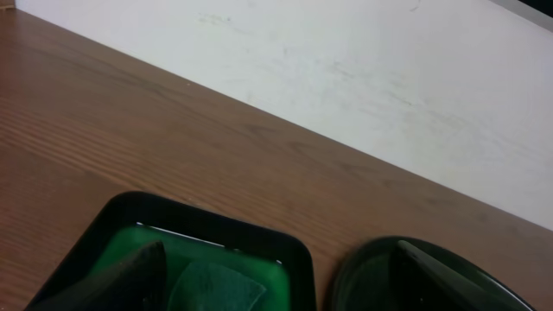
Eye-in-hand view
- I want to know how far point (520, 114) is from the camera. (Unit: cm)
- 57.7 centimetres
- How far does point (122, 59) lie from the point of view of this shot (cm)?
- 54.8 centimetres
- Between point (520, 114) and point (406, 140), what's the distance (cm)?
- 22.9 centimetres
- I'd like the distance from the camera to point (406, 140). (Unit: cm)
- 62.1 centimetres
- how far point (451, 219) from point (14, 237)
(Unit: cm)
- 63.6 centimetres
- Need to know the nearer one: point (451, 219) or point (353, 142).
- point (451, 219)
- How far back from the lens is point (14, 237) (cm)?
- 22.0 centimetres
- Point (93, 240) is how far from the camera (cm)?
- 21.7 centimetres
